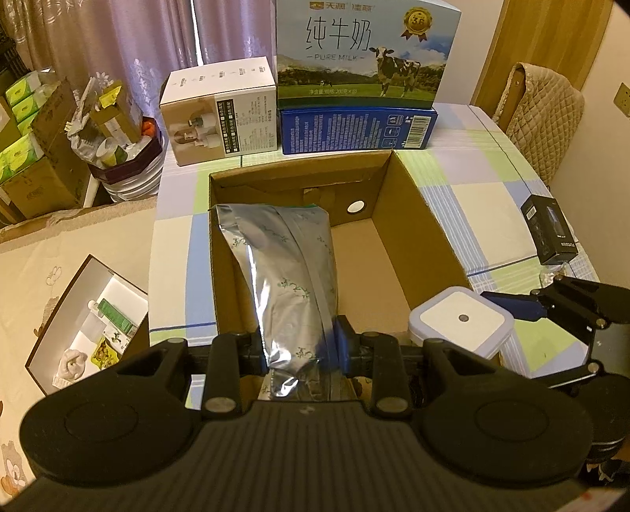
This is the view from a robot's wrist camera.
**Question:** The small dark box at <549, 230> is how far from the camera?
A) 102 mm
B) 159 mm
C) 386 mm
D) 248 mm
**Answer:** C

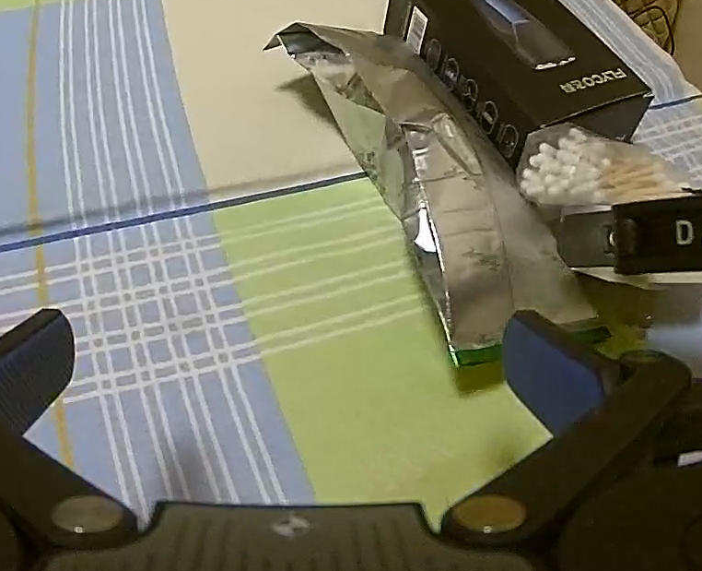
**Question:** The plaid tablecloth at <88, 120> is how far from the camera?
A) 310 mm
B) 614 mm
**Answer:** A

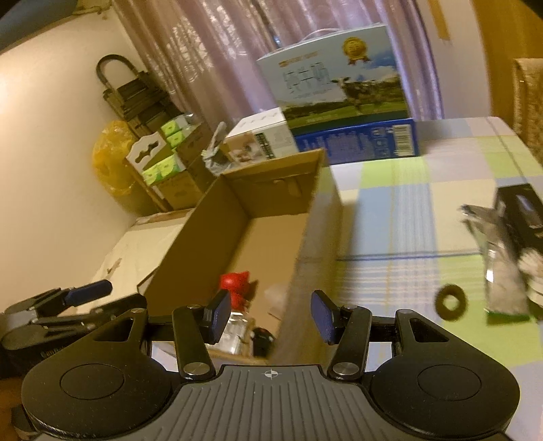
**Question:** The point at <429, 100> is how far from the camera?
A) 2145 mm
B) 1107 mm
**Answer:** B

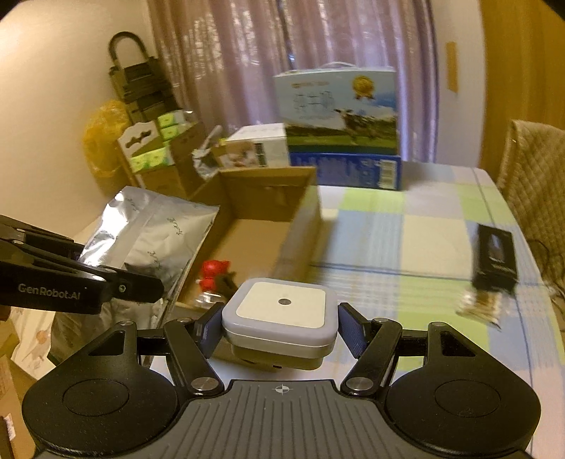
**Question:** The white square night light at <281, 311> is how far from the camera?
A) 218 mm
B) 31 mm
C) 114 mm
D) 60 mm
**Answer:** C

